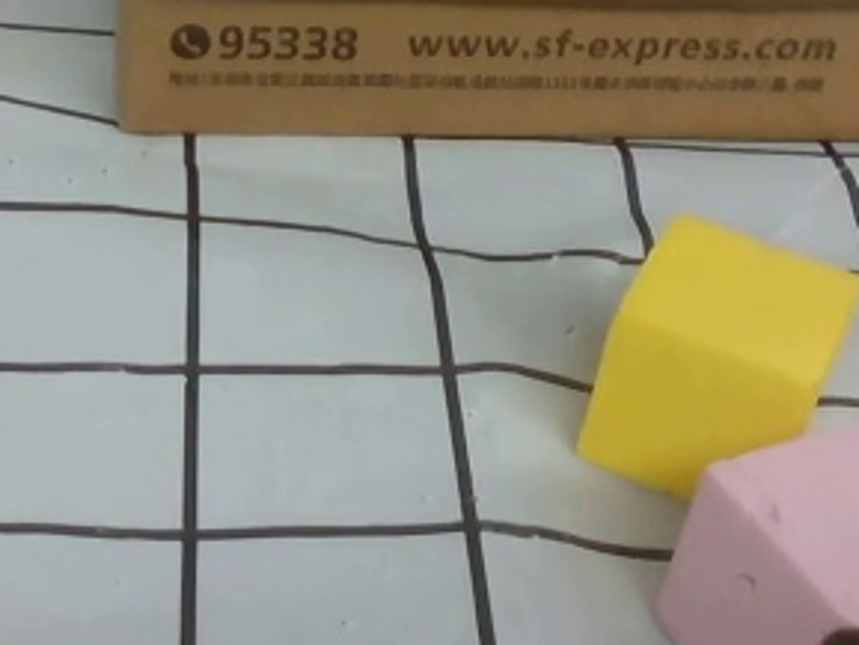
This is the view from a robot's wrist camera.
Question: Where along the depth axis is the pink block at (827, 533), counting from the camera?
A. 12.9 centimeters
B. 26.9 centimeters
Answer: B

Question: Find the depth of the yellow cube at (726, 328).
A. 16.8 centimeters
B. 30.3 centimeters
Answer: B

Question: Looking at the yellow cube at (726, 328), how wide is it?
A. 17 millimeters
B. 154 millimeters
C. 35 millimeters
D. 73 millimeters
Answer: C

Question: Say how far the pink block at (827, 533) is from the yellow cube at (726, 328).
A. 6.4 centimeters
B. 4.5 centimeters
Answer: B

